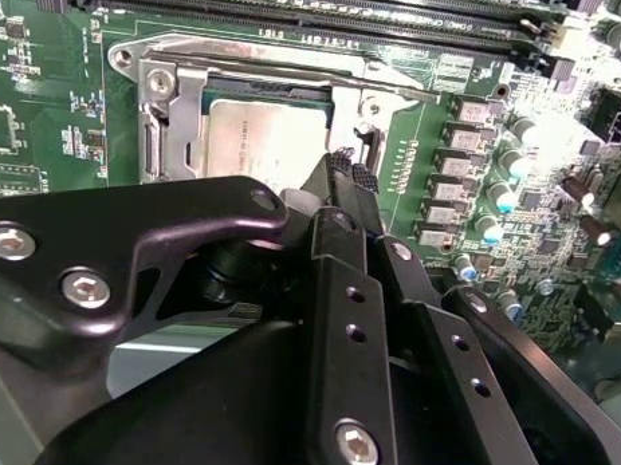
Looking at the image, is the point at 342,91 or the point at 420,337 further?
the point at 342,91

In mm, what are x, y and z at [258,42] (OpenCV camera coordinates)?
(-16, -60, 164)

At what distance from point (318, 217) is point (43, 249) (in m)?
0.062

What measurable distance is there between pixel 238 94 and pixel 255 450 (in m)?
0.124

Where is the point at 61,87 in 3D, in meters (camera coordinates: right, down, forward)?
(-0.081, -0.047, 0.168)

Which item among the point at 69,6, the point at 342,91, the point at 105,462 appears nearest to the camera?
the point at 105,462

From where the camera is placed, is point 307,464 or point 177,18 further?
point 177,18

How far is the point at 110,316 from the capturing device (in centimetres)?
7.0

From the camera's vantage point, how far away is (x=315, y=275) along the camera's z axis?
0.099 metres

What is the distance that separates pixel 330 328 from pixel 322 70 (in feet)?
0.361

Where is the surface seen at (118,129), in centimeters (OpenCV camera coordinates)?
(-6.5, -3.5, 17.8)

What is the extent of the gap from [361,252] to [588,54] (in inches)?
4.74

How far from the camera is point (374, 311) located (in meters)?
0.093

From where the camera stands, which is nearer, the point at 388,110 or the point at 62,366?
the point at 62,366

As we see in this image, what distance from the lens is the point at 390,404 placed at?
0.075 m

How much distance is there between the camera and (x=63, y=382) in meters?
0.070

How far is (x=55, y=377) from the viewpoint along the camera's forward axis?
7.0cm

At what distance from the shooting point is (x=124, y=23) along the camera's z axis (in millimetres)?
159

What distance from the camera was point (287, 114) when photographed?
0.172 metres

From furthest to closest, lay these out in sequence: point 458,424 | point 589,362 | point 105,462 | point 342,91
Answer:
point 589,362 > point 342,91 > point 458,424 > point 105,462

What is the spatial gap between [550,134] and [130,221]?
6.31 inches

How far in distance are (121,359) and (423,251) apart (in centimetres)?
13.1

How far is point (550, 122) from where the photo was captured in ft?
0.620
